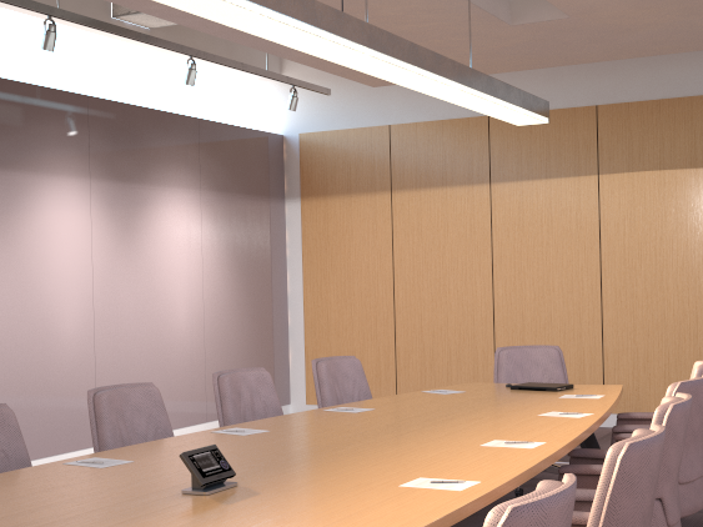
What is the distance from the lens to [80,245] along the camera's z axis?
30.0ft

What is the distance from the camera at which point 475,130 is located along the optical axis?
11.0 metres

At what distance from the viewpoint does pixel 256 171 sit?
11.5 m

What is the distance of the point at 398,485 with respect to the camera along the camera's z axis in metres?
3.71

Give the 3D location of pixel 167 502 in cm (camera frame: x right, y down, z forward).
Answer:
(-59, 76, 354)

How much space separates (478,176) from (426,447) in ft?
22.0

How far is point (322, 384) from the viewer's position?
6.95m

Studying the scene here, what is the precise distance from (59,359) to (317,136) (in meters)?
4.13

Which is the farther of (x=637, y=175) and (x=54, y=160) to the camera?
(x=637, y=175)

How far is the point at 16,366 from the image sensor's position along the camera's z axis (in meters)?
8.46

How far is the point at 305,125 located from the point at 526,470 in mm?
8350

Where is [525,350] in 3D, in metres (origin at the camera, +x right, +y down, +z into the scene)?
(1.22, 0.61, 7.75)

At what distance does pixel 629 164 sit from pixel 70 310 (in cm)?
519

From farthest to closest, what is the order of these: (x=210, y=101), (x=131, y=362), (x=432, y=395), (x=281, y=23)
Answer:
1. (x=210, y=101)
2. (x=131, y=362)
3. (x=432, y=395)
4. (x=281, y=23)

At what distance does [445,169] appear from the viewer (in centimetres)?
1114

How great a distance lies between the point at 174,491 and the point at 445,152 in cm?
780

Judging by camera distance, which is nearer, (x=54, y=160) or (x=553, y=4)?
(x=553, y=4)

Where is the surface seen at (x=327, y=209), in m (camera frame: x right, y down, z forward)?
(-0.25, -0.57, 11.76)

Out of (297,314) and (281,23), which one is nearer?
(281,23)

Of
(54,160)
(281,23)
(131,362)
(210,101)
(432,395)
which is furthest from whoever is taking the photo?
(210,101)

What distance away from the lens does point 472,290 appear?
10993mm

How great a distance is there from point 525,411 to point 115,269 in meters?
4.89

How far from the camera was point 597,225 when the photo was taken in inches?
410
